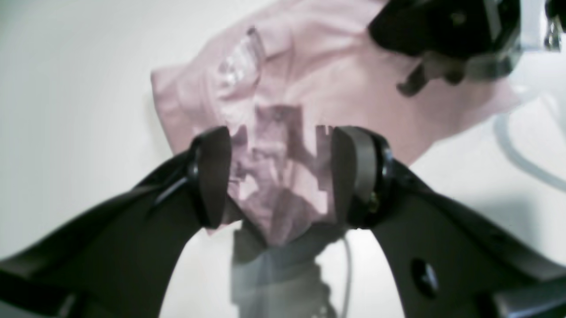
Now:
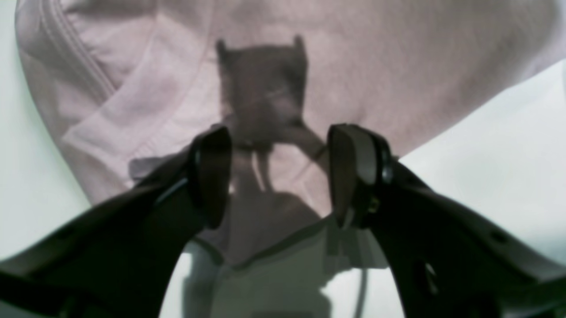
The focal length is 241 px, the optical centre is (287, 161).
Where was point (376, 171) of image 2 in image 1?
on the gripper
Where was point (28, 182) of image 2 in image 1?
hidden
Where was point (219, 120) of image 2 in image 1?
[282, 149]
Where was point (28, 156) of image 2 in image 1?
hidden
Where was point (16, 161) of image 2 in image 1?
hidden
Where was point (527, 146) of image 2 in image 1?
[453, 158]
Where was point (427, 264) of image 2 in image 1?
on the gripper
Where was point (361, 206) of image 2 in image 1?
on the gripper
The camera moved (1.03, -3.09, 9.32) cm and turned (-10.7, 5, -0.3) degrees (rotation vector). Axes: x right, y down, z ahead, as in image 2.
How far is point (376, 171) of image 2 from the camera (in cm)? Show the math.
In image 1: it moves with the camera, so can't triangulate
Depth ~ 7.9 cm
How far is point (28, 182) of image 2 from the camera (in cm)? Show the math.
In image 1: hidden, so can't triangulate
Depth ~ 13.7 cm
